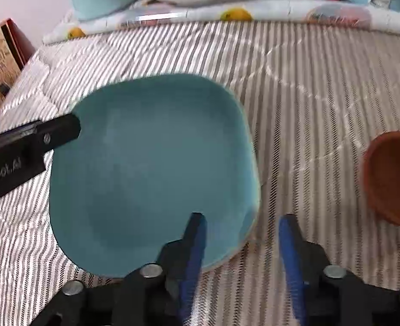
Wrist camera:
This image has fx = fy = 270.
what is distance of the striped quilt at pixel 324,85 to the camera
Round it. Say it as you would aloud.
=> Twenty-two centimetres
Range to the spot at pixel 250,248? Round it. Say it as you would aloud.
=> Seventeen centimetres
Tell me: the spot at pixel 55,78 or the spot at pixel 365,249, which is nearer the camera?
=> The spot at pixel 365,249
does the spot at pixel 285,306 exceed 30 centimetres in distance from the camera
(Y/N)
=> N
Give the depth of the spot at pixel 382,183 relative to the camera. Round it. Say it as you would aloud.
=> Sixteen centimetres
